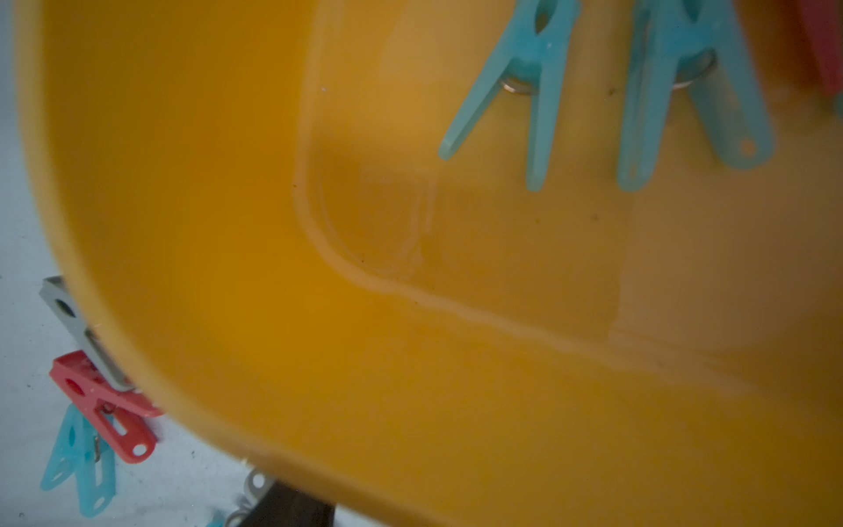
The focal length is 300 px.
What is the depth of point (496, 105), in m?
0.09
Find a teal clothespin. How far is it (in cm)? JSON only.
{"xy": [525, 64], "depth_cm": 8.6}
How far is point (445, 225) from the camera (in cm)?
10.0
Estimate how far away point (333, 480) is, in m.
0.05
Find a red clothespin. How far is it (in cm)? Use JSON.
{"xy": [74, 374], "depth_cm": 12.9}
